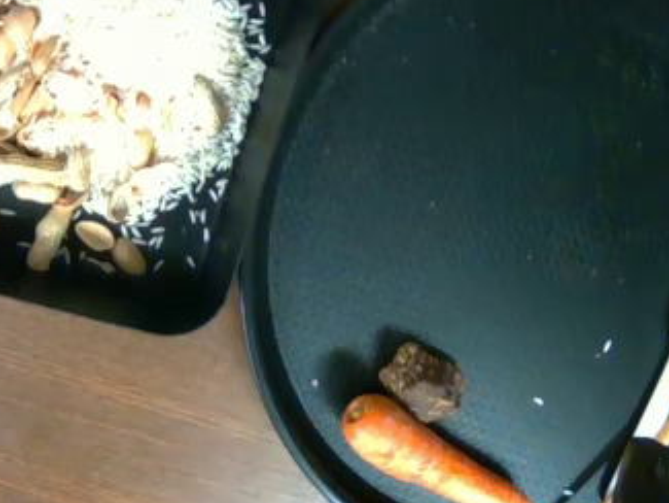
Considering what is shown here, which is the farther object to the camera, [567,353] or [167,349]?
[567,353]

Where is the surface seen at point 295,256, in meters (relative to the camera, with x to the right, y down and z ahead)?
(-0.020, 0.003, 0.332)

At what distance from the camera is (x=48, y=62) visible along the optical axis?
0.282m

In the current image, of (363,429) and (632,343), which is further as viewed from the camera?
(632,343)

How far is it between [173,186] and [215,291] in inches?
2.08

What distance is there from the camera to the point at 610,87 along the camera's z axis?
0.354 meters

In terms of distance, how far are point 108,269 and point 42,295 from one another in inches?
1.28

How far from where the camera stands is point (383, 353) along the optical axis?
13.95 inches

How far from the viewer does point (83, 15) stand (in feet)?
0.925

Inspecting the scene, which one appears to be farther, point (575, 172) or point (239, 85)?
point (575, 172)

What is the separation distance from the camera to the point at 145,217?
0.309 meters

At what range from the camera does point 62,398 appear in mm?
320

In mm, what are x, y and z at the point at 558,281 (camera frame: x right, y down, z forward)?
(121, 16, 370)

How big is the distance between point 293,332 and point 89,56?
0.533 feet

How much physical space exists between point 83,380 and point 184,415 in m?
0.053

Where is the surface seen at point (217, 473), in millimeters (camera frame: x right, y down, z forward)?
(-62, 115, 347)

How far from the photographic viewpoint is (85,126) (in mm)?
291

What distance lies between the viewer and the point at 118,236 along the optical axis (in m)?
0.308

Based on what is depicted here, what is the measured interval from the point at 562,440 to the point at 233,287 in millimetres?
212

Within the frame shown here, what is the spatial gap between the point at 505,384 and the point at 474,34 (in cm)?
18.7

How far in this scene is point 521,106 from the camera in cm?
34.4
